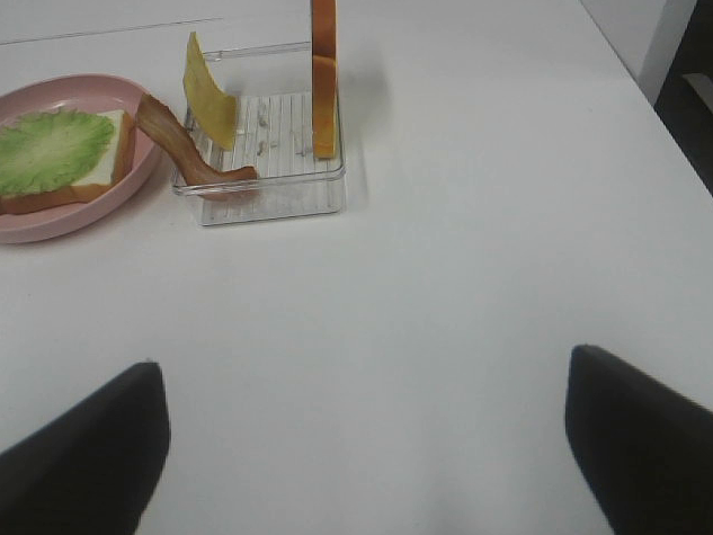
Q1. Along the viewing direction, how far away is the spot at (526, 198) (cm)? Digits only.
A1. 45.5

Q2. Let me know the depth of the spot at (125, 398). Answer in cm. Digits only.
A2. 10.2

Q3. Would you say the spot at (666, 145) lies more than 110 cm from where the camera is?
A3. no

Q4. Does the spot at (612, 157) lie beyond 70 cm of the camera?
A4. no

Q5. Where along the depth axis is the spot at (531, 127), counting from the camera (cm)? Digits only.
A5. 50.7

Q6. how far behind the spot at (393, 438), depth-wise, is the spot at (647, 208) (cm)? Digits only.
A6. 9.4

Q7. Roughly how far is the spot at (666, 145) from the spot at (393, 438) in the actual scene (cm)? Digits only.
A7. 34.5

